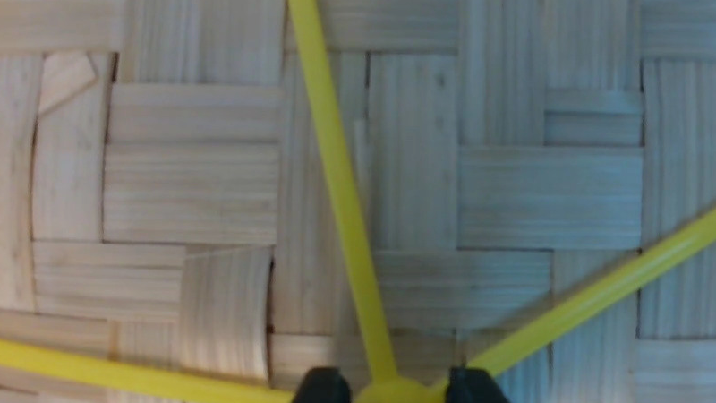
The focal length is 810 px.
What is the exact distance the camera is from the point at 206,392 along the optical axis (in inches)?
5.12

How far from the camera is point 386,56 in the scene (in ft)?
0.40

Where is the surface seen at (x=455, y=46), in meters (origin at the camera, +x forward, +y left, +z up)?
(0.121, -0.015, 0.023)

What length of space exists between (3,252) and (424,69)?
2.97 inches

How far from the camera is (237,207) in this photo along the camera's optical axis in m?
0.13

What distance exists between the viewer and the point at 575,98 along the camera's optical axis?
119mm

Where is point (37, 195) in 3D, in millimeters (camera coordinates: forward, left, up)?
(132, 52, 1)

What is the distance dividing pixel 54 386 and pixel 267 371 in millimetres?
38

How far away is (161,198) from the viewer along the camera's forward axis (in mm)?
128

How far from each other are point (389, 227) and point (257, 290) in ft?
0.08

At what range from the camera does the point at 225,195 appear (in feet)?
0.42

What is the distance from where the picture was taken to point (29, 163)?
5.24 inches

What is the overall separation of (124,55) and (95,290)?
0.124ft

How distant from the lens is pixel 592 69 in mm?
119

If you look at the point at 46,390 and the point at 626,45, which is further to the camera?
the point at 46,390

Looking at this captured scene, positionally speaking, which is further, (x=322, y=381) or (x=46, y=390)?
(x=46, y=390)

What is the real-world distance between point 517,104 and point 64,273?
0.253ft

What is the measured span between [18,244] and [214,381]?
3.9 centimetres

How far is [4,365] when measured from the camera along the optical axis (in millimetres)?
139

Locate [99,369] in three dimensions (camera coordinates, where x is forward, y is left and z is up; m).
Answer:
(0.135, 0.043, -0.028)
